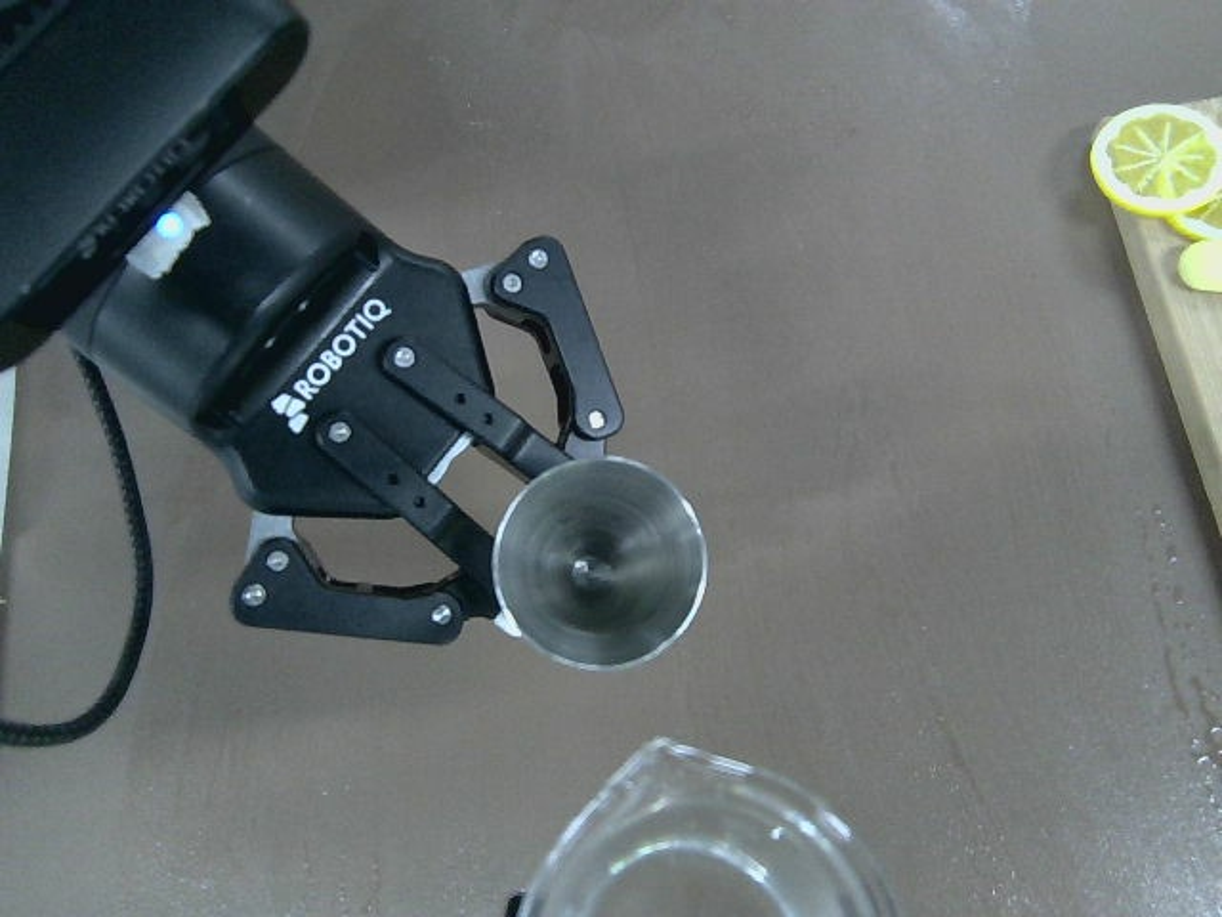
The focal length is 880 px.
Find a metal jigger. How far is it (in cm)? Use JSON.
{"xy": [600, 554], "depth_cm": 22.8}
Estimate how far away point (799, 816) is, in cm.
36.6
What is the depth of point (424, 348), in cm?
23.2
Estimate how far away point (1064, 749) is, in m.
0.362
